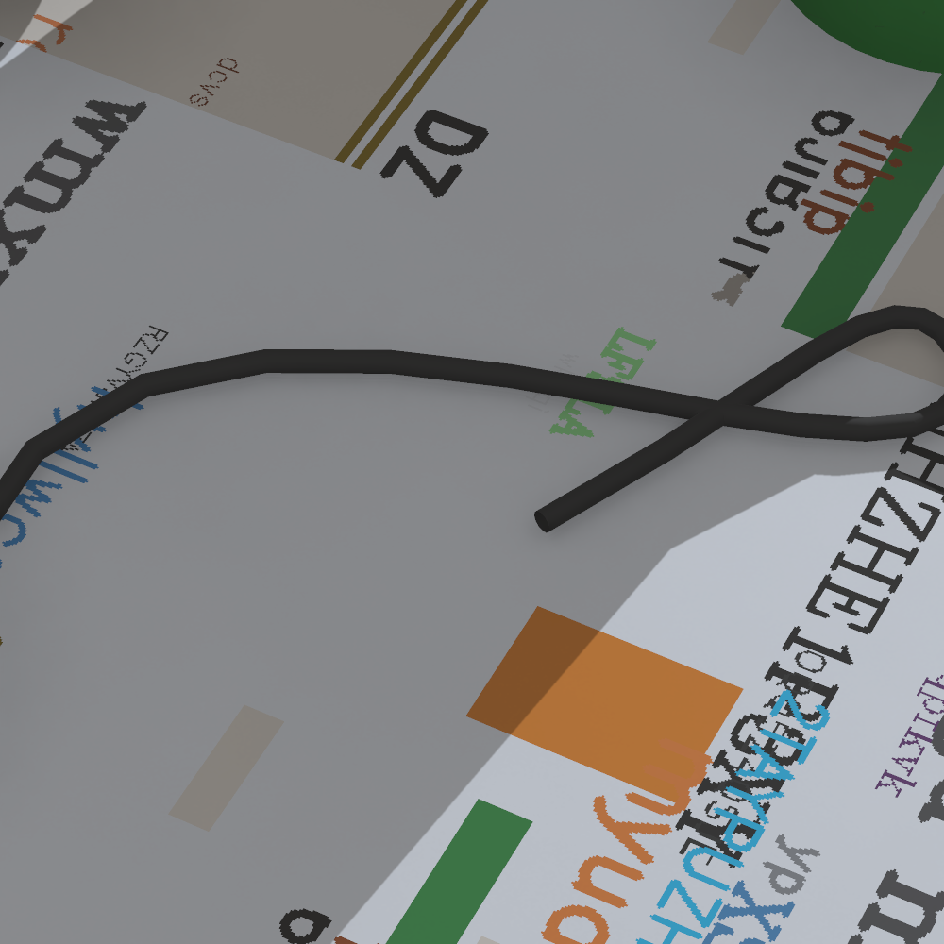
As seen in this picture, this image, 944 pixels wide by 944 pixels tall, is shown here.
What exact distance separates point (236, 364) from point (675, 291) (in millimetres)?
95

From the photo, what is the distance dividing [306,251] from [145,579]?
95 millimetres

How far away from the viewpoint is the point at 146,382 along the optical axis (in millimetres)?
846

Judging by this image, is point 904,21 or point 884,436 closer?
point 884,436

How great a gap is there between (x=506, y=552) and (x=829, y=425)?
0.073 m

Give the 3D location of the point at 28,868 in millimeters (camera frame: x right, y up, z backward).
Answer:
(-83, -74, -772)

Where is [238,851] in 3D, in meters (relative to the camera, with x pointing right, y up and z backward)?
(-0.044, -0.071, -0.774)

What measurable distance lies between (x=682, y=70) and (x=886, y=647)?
0.167m

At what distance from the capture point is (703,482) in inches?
32.85

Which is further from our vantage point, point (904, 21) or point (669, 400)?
point (904, 21)

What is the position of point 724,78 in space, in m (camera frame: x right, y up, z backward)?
(0.056, 0.087, -0.912)

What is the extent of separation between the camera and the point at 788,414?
84.0cm

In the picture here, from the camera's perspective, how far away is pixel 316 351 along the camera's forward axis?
0.851 meters

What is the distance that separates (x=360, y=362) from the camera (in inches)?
33.47

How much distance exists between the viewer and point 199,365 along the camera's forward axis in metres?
0.848

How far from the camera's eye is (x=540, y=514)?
32.54 inches

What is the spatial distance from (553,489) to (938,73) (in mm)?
150

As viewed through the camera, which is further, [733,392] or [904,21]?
[904,21]

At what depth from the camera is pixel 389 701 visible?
798 millimetres

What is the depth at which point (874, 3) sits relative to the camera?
0.905m

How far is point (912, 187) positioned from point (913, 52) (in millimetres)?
37
